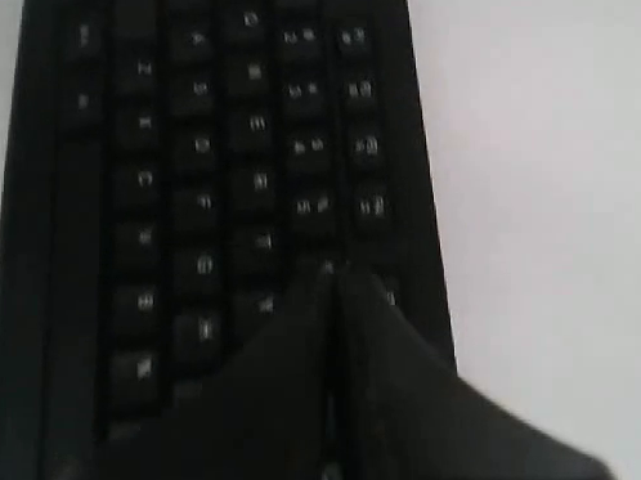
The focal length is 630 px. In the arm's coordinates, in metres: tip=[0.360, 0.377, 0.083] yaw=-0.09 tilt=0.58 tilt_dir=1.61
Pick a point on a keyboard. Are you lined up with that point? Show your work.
Keyboard: at (198, 140)
Spot straight below the gripper: (346, 329)
Error right in the picture ~ -0.049 m
Error up in the picture ~ 0.060 m
Picture right, in the arm's axes = (cos(yaw), sin(yaw)) = (cos(-0.09), sin(-0.09)) = (0.996, -0.090)
Picture up, in the arm's axes = (-sin(yaw), cos(yaw)) = (0.090, 0.996)
Move = error right * picture right + error up * picture up = -0.049 * (0.996, -0.090) + 0.060 * (0.090, 0.996) = (-0.043, 0.064) m
New position = tip + move = (0.360, 0.377) + (-0.043, 0.064) = (0.317, 0.441) m
Length of the move = sqrt((-0.043)**2 + 0.064**2) = 0.077 m
Lined up (within 0.02 m)? 0.077 >= 0.02, so no
